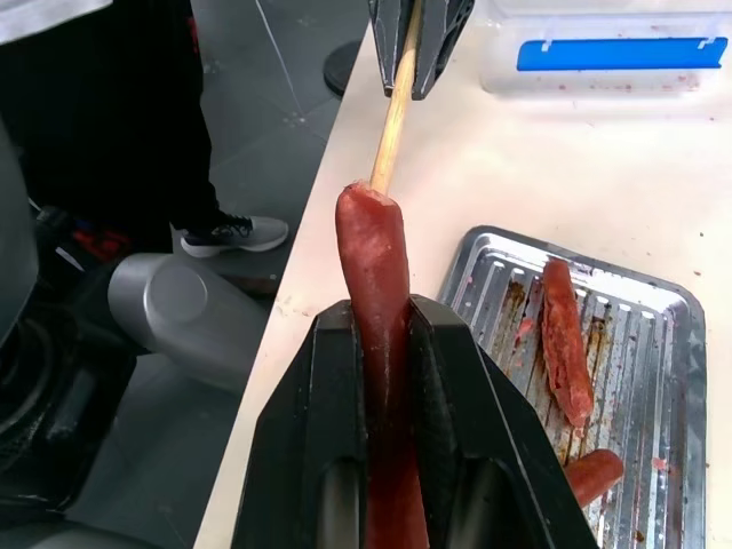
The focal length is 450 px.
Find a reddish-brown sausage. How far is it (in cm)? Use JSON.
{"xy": [372, 269], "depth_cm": 8.4}
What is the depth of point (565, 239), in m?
0.293
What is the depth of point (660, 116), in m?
0.358
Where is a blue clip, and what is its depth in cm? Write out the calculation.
Location: (606, 52)
Endpoints: (518, 56), (722, 52)
Size in the image = √((722 − 518)² + (56 − 52)²) = 204 px
True size ≈ 15.2 cm
Depth = focal length × true size / size in the image = 450 × 15.2 / 204 = 33.5 cm
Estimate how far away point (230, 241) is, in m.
1.124
